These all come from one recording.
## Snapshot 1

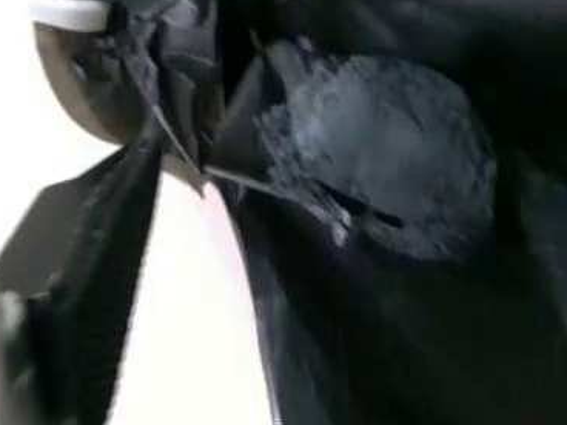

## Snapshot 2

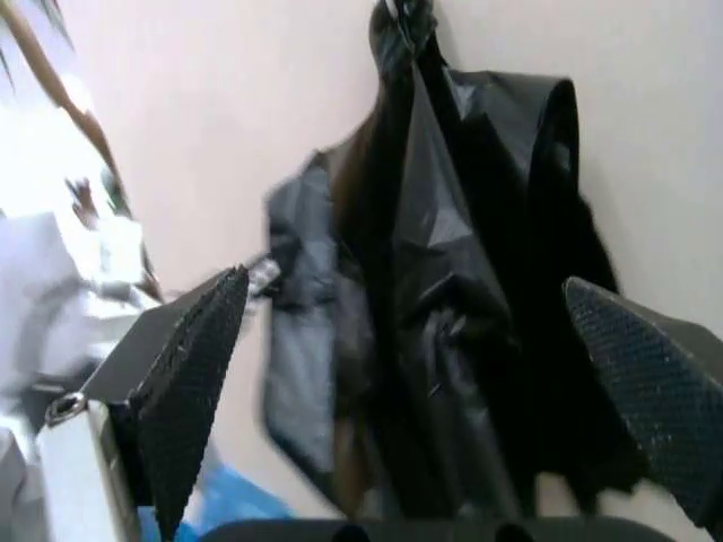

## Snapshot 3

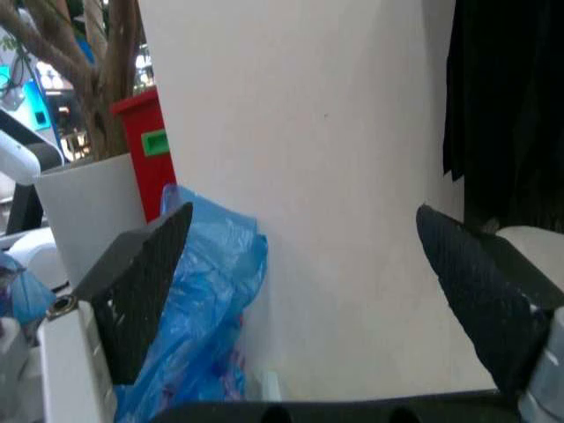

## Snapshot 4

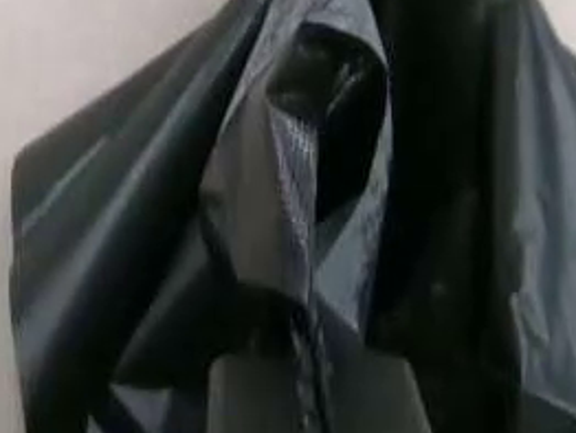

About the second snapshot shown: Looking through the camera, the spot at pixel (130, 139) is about 609 mm away.
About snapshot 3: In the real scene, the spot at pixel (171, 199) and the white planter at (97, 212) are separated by 363 mm, point to point.
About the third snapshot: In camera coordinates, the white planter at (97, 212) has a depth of 723 mm.
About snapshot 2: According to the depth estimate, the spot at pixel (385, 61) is 334 mm from the camera.
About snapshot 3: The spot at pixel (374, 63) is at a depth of 432 mm.
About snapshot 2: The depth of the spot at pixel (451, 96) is 307 mm.
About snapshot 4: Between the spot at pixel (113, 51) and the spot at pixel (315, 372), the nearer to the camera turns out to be the spot at pixel (315, 372).
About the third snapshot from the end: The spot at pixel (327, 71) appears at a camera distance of 424 mm.
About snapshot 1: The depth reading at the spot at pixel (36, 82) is 183 mm.
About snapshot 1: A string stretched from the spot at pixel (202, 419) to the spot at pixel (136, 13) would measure 165 mm.
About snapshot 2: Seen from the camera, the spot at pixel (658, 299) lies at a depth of 326 mm.
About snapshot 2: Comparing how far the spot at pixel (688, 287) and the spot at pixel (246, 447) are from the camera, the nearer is the spot at pixel (688, 287).
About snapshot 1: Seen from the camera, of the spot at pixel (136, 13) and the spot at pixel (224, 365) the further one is the spot at pixel (224, 365).
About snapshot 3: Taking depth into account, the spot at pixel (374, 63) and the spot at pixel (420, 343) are 390 mm apart.
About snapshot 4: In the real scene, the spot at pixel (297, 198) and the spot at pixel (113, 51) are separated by 128 mm, point to point.
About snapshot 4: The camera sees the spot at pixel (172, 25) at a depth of 244 mm.
